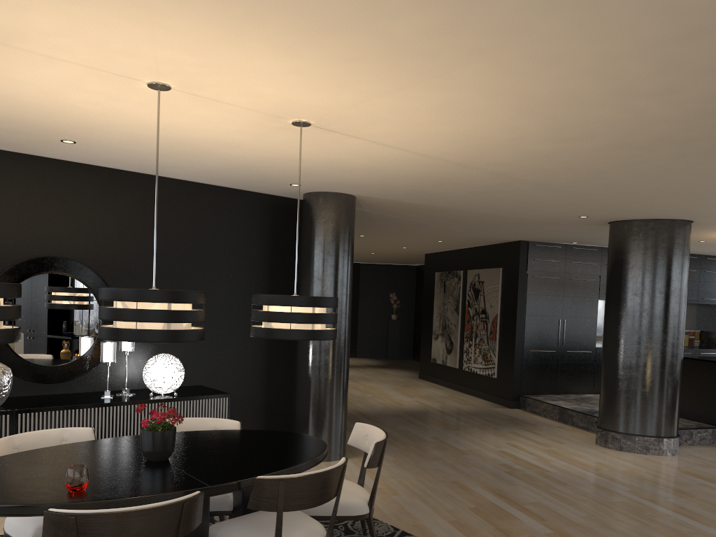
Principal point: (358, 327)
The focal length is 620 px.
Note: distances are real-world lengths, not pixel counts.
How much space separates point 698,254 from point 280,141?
951cm

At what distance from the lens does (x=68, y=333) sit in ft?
17.2

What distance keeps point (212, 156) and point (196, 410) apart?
2.17 metres

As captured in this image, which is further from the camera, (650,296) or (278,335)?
(650,296)

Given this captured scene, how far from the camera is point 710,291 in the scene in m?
11.2

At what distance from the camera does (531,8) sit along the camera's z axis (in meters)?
2.21

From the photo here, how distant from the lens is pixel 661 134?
3724 mm

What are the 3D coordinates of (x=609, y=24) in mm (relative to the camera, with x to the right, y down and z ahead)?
(942, -1137, 2313)

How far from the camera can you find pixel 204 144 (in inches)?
174

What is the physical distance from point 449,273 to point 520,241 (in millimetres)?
2443

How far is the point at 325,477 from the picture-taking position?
10.2ft

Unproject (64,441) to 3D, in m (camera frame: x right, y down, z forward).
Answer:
(-1.79, 0.70, 3.78)

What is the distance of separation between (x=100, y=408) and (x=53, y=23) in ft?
10.3

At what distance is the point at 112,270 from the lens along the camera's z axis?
547cm

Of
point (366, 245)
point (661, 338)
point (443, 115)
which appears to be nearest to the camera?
point (443, 115)

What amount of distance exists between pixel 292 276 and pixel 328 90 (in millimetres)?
3639

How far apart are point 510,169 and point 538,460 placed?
3373mm

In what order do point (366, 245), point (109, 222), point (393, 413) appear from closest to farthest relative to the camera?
1. point (109, 222)
2. point (393, 413)
3. point (366, 245)

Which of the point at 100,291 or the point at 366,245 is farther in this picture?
the point at 366,245

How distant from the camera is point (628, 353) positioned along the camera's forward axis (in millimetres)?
7270

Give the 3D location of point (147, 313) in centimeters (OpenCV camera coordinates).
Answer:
(-102, -7, 300)

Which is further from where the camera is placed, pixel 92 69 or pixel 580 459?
pixel 580 459

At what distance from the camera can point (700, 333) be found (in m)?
11.9
